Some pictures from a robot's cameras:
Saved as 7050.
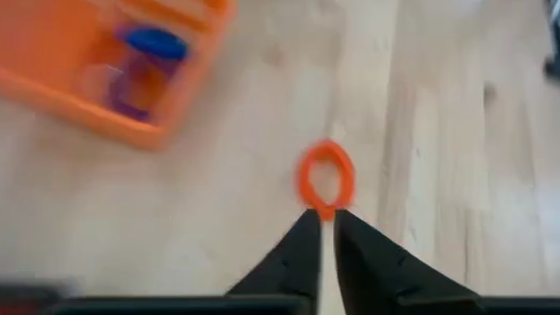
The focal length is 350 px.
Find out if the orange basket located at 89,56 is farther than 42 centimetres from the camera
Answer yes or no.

No

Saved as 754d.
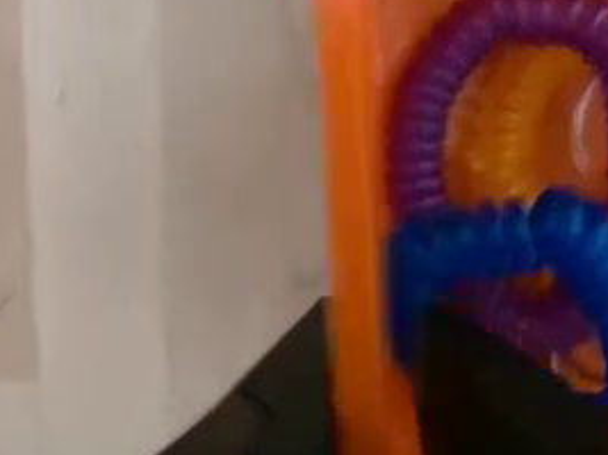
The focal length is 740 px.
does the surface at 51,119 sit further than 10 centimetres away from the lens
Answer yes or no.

Yes

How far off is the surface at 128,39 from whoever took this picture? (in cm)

It's roughly 26.1 centimetres from the lens.

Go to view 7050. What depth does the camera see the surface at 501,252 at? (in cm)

Depth: 25.7 centimetres.

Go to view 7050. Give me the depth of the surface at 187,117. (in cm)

The camera is 25.5 centimetres from the surface at 187,117.

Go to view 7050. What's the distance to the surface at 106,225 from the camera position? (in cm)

Its depth is about 21.2 centimetres.

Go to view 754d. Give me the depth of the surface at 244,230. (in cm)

Maybe 27.2 centimetres.

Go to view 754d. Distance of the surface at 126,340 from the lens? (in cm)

It's 27.2 centimetres away.

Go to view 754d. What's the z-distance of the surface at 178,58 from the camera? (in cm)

Roughly 26.3 centimetres.

